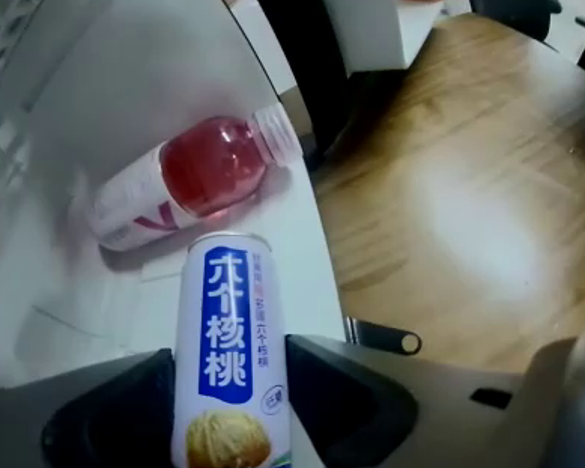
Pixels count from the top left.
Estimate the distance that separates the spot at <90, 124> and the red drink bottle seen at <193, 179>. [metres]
0.121 metres
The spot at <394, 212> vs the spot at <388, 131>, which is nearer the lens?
the spot at <394, 212>
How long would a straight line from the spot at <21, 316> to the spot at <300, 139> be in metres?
0.293 metres
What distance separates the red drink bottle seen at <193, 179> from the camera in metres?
0.133 metres
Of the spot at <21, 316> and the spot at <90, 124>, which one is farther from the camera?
the spot at <90, 124>
